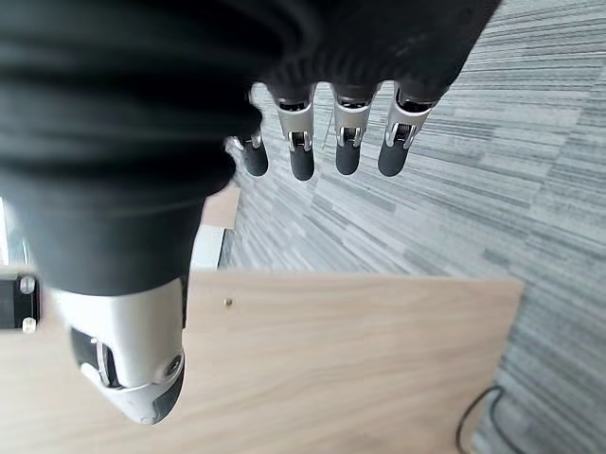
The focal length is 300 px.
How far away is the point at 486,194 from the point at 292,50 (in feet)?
2.634

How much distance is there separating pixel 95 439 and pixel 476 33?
44.3 centimetres

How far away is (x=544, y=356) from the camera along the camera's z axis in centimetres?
57.1

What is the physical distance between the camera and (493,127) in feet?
2.315

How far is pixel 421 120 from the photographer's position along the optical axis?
0.445ft

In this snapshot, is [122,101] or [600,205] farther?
[600,205]

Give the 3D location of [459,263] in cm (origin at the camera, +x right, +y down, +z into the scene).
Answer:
(43.3, 5.7, 75.0)

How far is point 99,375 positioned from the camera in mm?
67

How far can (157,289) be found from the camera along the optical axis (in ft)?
0.206

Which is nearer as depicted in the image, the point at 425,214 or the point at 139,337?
the point at 139,337

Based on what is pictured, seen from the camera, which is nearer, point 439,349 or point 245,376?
point 245,376

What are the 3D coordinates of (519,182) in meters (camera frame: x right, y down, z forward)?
(0.501, -0.126, 0.644)

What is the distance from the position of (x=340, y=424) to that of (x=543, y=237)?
53.3cm

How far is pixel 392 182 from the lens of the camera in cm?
98.3

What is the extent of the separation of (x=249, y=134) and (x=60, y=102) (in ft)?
0.116

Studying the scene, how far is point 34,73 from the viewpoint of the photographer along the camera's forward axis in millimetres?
40

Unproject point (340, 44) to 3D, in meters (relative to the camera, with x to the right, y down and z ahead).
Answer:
(0.012, -0.042, 0.065)

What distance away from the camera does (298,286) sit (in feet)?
1.246

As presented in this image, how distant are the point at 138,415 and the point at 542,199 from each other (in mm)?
775

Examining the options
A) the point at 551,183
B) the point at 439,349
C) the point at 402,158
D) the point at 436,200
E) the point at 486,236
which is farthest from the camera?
the point at 436,200

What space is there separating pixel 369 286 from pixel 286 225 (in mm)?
1288

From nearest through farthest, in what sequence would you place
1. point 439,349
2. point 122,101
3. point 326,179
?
point 122,101 → point 439,349 → point 326,179

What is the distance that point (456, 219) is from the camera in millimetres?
767
